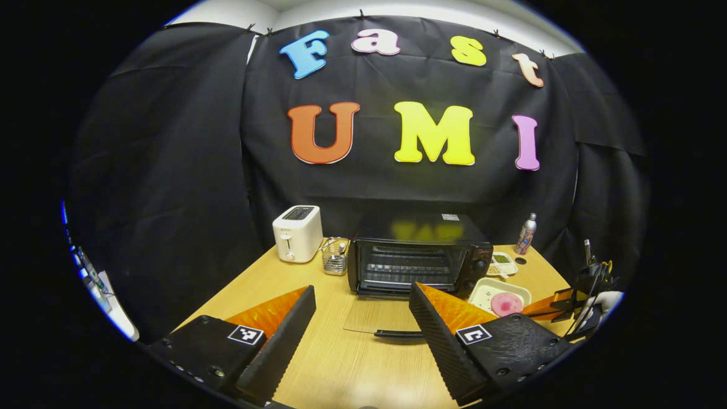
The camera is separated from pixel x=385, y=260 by 555mm.
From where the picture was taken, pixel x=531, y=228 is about 514mm away.
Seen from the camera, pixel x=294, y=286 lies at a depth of 473mm.
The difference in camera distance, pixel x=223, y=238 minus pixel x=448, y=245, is 321mm.
